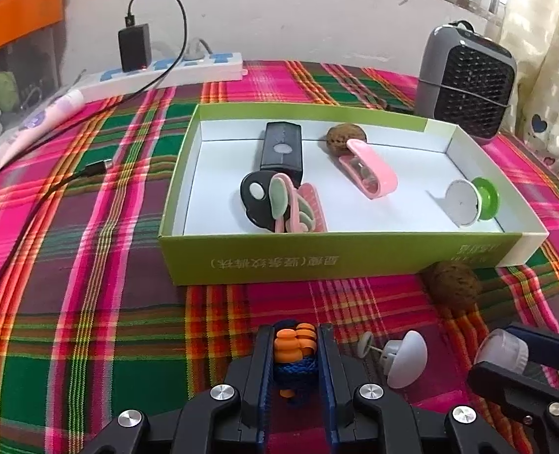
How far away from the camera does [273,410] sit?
106 millimetres

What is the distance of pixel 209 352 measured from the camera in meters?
0.12

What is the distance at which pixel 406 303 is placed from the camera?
0.475ft

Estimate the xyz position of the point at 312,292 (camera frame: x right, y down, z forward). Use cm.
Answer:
(1.7, 3.2, 14.7)

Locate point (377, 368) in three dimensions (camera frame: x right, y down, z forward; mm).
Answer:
(44, 63, 120)

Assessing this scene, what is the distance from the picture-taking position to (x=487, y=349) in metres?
0.11

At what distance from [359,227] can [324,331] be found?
0.09 m

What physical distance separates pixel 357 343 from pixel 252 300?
5.4 centimetres

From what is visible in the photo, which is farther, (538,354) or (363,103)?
(363,103)

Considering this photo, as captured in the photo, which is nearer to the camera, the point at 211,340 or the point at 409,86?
the point at 211,340

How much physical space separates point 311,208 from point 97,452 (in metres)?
0.14

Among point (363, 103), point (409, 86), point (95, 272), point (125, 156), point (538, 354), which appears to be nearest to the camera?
point (538, 354)

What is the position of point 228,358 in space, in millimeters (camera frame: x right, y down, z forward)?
(-23, 56, 121)

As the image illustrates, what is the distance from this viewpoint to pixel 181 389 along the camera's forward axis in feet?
0.36

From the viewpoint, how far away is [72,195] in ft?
0.64

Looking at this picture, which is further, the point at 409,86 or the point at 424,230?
the point at 409,86

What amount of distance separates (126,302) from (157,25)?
0.52 metres

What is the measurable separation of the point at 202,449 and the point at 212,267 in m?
0.09

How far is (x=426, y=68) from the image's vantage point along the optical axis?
258 mm

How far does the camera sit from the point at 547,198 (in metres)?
0.25

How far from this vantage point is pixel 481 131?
276mm

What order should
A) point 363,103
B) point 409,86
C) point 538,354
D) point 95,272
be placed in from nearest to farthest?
point 538,354 → point 95,272 → point 363,103 → point 409,86

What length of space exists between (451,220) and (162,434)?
0.21 metres
